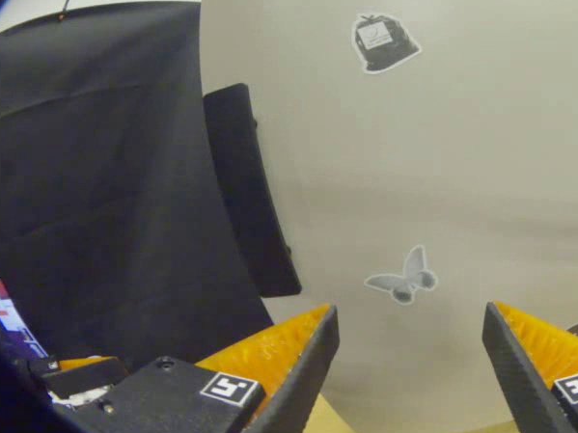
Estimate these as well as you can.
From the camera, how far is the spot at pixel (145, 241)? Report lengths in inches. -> It's 31.3 inches away.
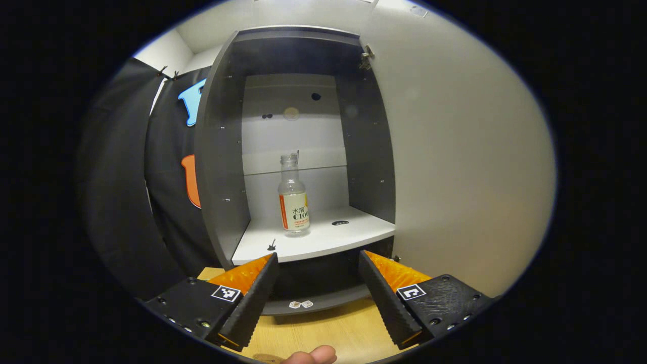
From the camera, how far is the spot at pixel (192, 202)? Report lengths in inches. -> It's 18.9 inches away.
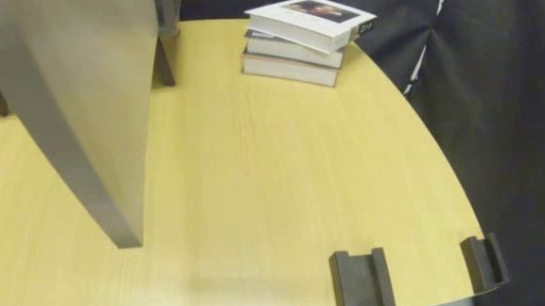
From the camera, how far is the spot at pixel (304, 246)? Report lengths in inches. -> It's 11.5 inches away.
